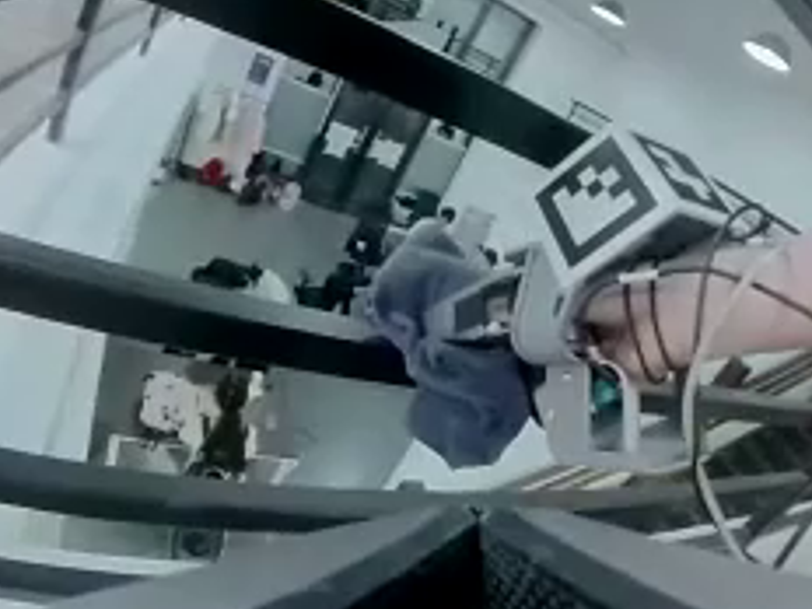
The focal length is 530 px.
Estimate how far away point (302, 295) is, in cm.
567.3
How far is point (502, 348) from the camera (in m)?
0.322
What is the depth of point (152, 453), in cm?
308.9
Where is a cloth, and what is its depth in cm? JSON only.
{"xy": [474, 407], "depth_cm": 32.7}
